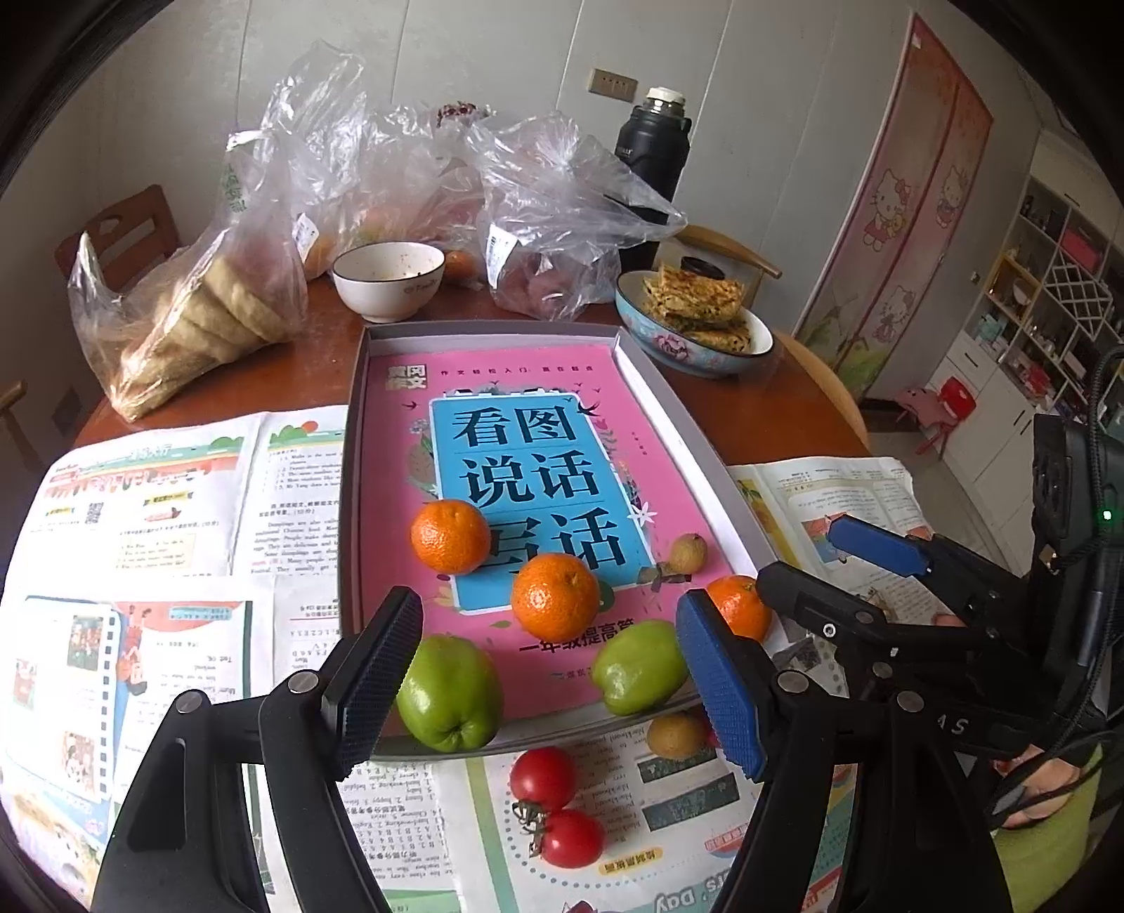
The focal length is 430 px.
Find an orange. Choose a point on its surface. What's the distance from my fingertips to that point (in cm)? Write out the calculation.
Where the fingertips would meet: pixel (552, 593), depth: about 13.1 cm
Orange: pixel (556, 597), depth: about 18.3 cm
Forward = object depth - fingertip depth = 18.3 - 13.1 = 5.2 cm
Right of the fingertips: about 0.1 cm
Down from the fingertips: about 1.6 cm
Straight-line distance = sqrt(forward^2 + right^2 + down^2) = sqrt(5.2^2 + 0.1^2 + 1.6^2) = 5.4 cm
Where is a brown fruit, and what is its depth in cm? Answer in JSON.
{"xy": [676, 737], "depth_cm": 16.4}
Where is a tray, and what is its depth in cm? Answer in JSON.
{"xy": [478, 410], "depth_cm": 30.7}
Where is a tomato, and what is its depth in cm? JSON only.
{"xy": [571, 835], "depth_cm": 13.0}
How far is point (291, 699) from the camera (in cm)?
6.5
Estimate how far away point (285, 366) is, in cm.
32.1
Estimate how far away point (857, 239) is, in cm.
116.8
